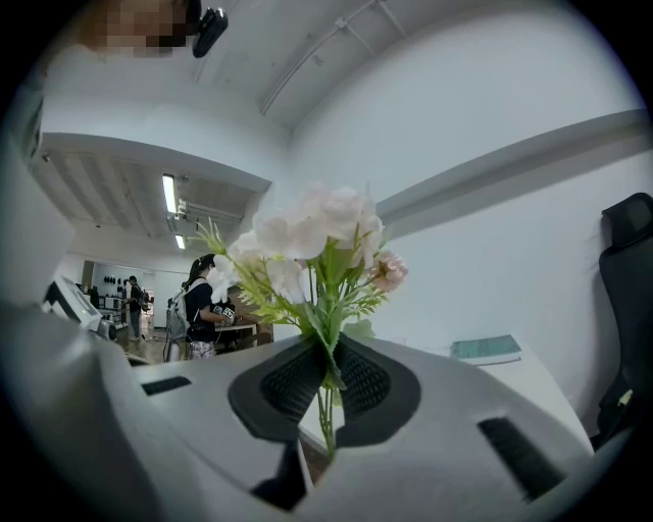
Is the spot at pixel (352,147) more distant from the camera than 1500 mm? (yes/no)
no

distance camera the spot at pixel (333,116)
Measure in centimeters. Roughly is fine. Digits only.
109

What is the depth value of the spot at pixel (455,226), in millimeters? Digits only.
576

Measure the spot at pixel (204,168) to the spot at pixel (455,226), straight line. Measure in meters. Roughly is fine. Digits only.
1.86

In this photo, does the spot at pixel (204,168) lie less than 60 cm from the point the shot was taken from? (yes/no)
no

